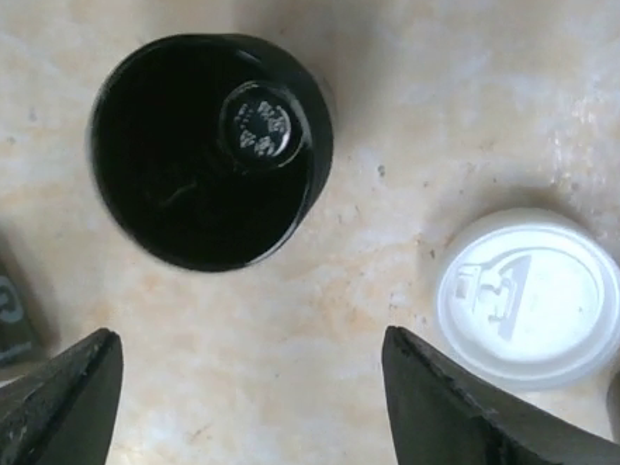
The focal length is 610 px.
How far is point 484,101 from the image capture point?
326mm

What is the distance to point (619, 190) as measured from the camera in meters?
0.326

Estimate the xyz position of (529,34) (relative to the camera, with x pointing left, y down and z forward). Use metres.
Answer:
(-0.108, -0.098, 0.312)

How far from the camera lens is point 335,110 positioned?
0.342 m

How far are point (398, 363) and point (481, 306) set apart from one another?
0.204 m

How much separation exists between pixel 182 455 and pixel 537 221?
301mm

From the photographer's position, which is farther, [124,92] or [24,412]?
[124,92]

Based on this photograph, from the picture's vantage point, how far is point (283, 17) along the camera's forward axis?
333 millimetres

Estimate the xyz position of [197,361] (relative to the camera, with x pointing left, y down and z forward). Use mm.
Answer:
(78, 89, 412)

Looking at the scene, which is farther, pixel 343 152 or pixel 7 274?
pixel 7 274

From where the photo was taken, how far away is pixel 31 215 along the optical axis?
403mm

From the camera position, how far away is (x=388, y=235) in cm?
35.8

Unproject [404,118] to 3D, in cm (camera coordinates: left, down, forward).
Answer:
(-5.0, -6.1, 33.6)

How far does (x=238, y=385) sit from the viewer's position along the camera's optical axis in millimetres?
411

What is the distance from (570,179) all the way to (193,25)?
221 mm

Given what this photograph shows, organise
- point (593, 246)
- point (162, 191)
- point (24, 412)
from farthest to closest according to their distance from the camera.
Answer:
1. point (593, 246)
2. point (162, 191)
3. point (24, 412)

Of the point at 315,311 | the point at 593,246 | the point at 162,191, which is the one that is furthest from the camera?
the point at 315,311

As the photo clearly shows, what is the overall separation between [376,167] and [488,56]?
8.1 centimetres

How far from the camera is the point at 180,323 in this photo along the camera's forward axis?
40.5cm

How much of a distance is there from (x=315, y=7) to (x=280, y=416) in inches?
10.26

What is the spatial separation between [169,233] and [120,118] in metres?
0.050

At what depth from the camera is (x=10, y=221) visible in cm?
40.8

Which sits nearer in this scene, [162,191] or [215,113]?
[162,191]
